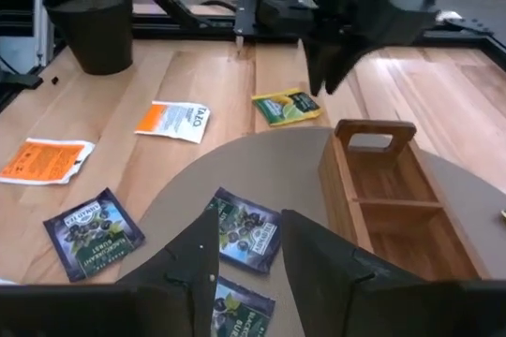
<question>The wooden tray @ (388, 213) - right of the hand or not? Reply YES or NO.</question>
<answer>YES</answer>
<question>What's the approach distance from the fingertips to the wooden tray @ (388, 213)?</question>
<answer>Roughly 4.5 in</answer>
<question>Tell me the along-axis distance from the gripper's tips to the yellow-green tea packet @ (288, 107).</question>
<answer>Roughly 11.8 in</answer>
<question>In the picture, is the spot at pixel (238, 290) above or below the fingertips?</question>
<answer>Below</answer>
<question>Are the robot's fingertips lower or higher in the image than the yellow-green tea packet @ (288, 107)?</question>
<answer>Lower</answer>
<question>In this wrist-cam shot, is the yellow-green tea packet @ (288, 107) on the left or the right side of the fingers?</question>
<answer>Right</answer>
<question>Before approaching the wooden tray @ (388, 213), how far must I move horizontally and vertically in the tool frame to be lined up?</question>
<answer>Right: 4.6 in and down: 2.4 in</answer>
